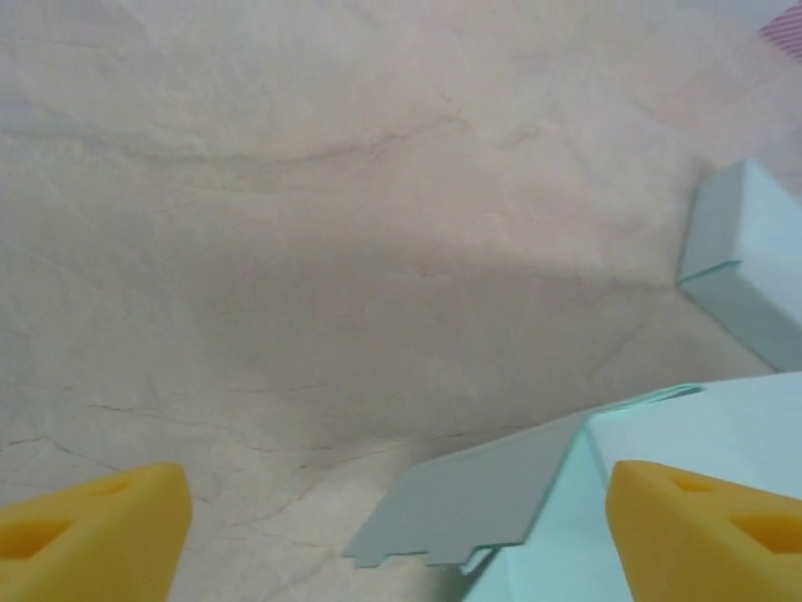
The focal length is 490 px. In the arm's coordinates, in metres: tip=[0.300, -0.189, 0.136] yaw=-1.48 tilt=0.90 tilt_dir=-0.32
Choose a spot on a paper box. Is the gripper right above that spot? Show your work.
Paper box: at (742, 262)
Spot straight below the gripper: (260, 484)
Error right in the picture ≈ 0.278 m
Error up in the picture ≈ 0.127 m
Picture right, in the arm's axes = (cos(yaw), sin(yaw)) = (cos(-1.48), sin(-1.48)) = (0.091, -0.996)
Picture up, in the arm's axes = (-sin(yaw), cos(yaw)) = (0.996, 0.091)
Move = error right × picture right + error up × picture up = 0.278 × (0.091, -0.996) + 0.127 × (0.996, 0.091) = (0.152, -0.265) m
Target = tip + move = (0.300, -0.189) + (0.152, -0.265) = (0.452, -0.454) m
Length of the move = √(0.152² + (-0.265)²) = 0.305 m
Lined up (within 0.02 m)? 0.305 ≥ 0.02, so no
